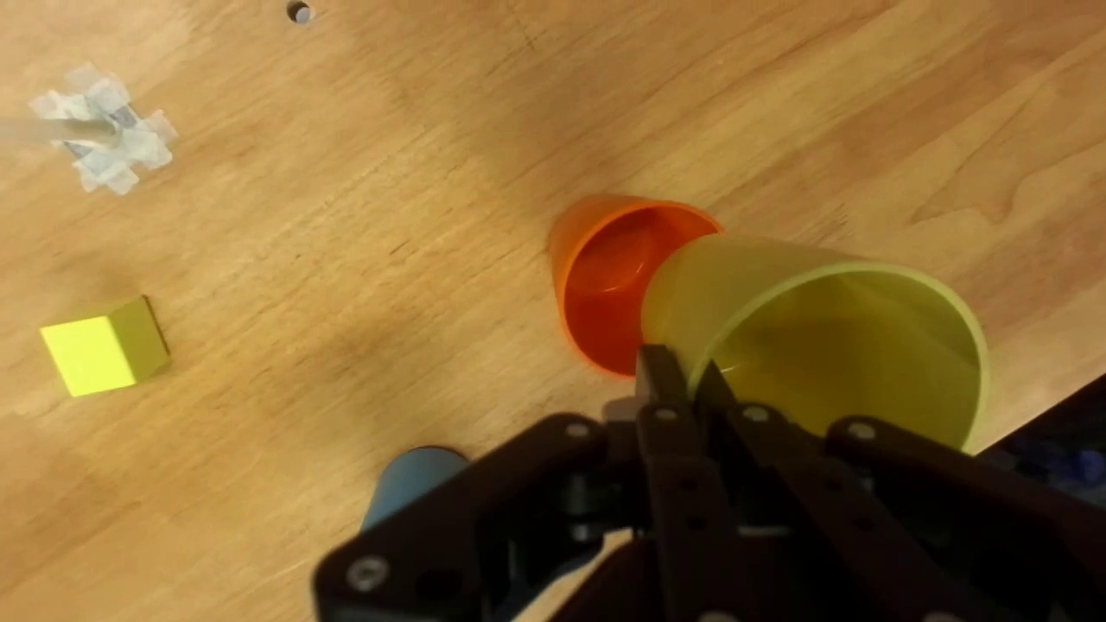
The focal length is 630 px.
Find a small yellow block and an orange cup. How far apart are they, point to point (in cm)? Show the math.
Small yellow block: at (109, 352), depth ≈ 28.2 cm
Orange cup: at (632, 234), depth ≈ 33.0 cm
Offset across the image ≈ 24.5 cm
Depth offset = 33.0 - 28.2 = 4.8 cm
Straight-line distance = sqrt(offset across the image^2 + depth offset^2) = sqrt(24.5^2 + 4.8^2) = 25.0 cm
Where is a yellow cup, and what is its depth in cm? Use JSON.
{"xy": [839, 335], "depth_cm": 20.0}
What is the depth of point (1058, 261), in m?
0.394
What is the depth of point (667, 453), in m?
0.110
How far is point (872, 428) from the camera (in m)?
0.120
